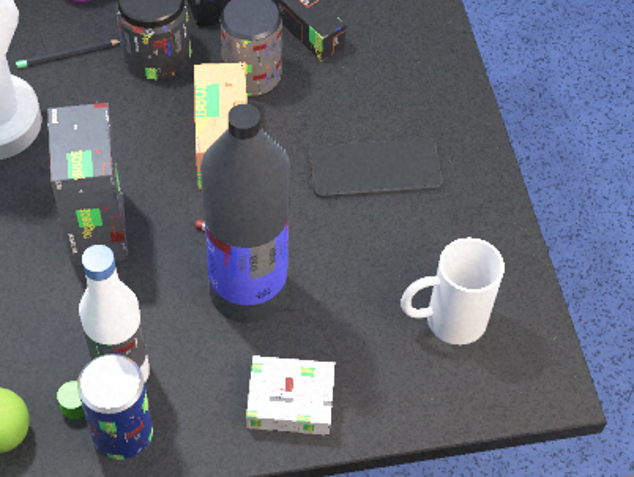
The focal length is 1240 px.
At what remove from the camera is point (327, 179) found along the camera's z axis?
149.2 cm

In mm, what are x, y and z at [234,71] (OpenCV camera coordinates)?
(-100, -199, 1495)

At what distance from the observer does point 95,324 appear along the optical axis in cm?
121.3

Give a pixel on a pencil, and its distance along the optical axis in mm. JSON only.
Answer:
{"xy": [65, 54], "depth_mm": 1589}

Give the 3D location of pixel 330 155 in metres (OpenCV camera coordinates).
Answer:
(0.016, -0.100, 1.511)

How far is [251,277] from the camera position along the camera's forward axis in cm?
130.7

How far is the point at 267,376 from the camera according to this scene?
51.89 inches

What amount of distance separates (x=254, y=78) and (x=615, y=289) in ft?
4.076

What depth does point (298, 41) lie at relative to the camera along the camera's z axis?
1.621m

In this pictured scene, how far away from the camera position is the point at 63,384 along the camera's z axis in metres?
1.308

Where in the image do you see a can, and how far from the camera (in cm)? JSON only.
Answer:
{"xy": [115, 406], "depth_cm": 119.2}

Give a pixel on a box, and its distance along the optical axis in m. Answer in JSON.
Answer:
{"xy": [290, 395], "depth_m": 1.307}

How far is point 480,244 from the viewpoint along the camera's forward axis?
1326 mm

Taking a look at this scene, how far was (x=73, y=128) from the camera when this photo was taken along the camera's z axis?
132.1 centimetres
